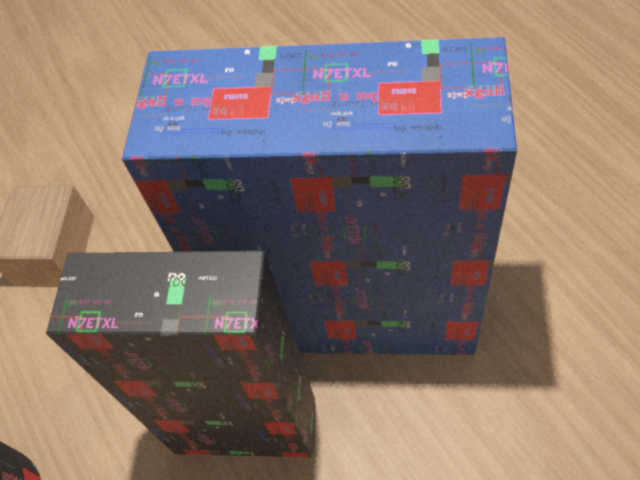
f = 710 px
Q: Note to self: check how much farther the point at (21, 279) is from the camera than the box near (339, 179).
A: 20.2 centimeters
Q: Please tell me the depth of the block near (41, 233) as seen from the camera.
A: 47.3 centimeters
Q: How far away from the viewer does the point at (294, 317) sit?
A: 40.6 centimeters
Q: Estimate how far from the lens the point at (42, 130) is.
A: 57.7 centimeters
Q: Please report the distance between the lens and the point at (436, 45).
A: 29.8 centimeters
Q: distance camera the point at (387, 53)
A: 29.9 centimeters
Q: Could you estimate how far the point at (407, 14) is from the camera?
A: 60.1 centimeters
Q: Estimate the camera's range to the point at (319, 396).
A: 43.7 centimeters
